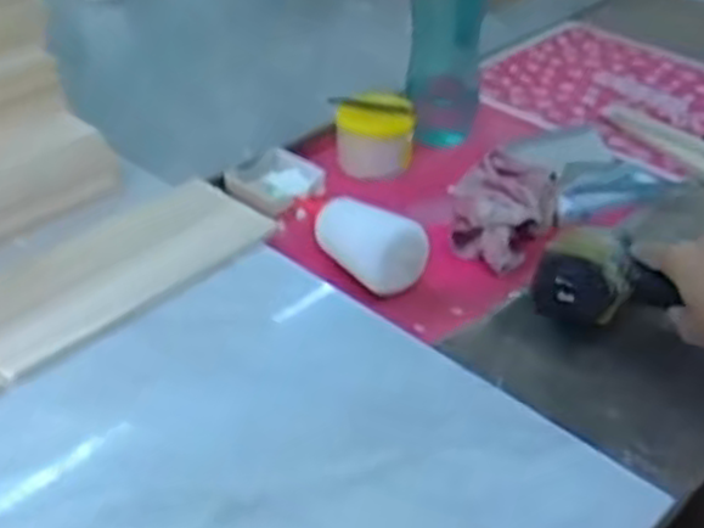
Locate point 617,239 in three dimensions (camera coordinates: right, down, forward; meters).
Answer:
(0.214, -0.020, 0.759)

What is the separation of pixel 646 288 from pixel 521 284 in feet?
0.433

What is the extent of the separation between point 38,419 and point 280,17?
75.6cm

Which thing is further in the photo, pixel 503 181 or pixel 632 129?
pixel 632 129

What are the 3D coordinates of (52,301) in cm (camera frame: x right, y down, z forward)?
(-23.8, 2.9, 73.3)

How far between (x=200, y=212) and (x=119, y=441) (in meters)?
0.285

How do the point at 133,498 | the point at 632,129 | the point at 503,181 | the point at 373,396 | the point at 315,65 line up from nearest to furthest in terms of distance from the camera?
the point at 133,498, the point at 373,396, the point at 503,181, the point at 632,129, the point at 315,65

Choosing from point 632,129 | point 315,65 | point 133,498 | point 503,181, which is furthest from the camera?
point 315,65

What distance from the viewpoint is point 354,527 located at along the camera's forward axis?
56.8cm

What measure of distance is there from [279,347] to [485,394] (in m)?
0.155

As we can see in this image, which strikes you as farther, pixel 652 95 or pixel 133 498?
pixel 652 95

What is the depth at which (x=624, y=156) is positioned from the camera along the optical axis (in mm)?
968

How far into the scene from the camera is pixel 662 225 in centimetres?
87.6

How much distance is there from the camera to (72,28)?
1.192 meters

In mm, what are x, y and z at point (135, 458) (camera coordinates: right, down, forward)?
(-142, 127, 606)

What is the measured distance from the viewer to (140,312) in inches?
28.63

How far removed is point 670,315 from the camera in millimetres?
707

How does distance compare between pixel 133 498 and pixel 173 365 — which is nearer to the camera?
pixel 133 498

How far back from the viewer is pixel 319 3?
4.155ft

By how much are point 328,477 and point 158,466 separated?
4.35 inches

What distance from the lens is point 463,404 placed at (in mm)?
650

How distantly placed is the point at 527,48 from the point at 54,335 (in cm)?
75.3

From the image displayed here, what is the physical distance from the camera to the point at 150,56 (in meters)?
1.195
